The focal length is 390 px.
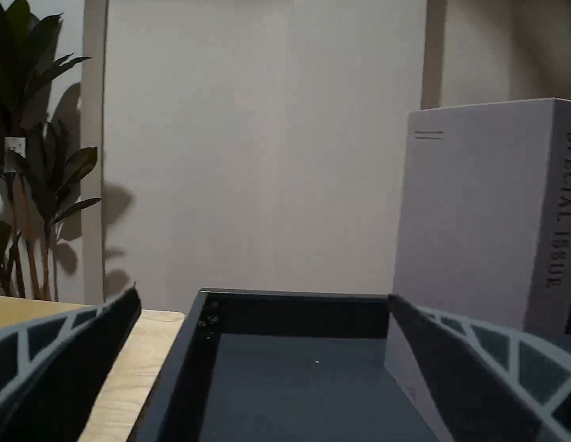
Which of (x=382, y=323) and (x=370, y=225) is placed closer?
(x=382, y=323)

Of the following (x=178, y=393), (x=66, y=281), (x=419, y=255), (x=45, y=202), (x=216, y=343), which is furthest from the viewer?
(x=66, y=281)

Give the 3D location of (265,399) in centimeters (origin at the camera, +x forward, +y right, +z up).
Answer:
(35.3, -1.8, -16.5)

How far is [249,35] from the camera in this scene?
1526mm

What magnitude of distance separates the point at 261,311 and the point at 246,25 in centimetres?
141.0

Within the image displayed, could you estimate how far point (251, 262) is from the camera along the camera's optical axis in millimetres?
1717

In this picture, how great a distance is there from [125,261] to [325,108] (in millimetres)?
1109

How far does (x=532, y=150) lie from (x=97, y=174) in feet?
5.50

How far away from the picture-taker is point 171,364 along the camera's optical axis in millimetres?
297

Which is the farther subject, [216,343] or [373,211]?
[373,211]

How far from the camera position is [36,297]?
1427mm

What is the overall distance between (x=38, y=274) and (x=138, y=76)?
937mm

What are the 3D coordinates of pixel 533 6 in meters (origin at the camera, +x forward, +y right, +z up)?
(1.533, 1.116, 0.946)

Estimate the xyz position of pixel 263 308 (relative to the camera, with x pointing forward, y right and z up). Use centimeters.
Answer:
(45.1, -2.5, -10.4)

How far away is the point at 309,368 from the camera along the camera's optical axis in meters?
0.41

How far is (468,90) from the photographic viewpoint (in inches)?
62.90

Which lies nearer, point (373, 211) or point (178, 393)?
point (178, 393)

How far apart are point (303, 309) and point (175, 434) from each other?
20.5 cm

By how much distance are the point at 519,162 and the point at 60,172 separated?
1534 mm

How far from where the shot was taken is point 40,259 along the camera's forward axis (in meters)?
1.49

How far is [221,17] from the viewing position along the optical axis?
150.9 centimetres

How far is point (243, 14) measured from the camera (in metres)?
1.51

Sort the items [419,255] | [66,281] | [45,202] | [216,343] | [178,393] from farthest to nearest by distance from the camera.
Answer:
[66,281] > [45,202] > [216,343] > [419,255] > [178,393]
